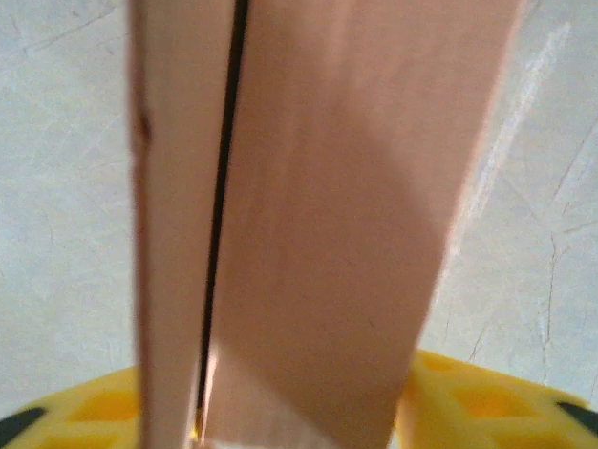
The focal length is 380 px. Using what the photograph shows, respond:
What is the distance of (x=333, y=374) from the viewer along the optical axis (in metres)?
0.076

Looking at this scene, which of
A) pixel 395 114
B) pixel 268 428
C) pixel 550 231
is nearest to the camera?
pixel 395 114

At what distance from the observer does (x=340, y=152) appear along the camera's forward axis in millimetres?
63

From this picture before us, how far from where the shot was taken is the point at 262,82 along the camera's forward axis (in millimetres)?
60

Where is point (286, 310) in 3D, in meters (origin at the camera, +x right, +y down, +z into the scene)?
(-0.002, 0.017, 0.073)

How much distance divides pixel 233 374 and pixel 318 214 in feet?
0.126

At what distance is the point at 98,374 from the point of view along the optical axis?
0.196 metres

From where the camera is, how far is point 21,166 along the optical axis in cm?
16.7

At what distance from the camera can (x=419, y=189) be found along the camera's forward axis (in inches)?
2.52

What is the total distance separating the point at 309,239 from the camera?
6.8 centimetres

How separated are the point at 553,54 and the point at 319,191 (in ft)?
0.456

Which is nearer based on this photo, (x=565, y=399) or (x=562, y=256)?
(x=565, y=399)

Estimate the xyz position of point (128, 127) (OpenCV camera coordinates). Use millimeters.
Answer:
(-74, -42, 160)

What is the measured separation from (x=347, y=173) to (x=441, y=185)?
0.016 metres

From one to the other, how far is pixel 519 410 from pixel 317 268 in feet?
0.138

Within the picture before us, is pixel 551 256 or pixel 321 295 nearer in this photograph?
pixel 321 295

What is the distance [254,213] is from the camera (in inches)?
2.65

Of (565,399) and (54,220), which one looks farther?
(54,220)

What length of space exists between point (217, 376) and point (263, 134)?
0.050m

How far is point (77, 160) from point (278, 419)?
0.477ft

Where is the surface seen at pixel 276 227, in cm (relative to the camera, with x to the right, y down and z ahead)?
(-0.4, 0.1, 6.8)

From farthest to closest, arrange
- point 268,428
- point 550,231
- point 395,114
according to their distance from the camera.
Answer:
point 550,231 → point 268,428 → point 395,114

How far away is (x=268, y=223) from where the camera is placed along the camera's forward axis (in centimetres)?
6.8
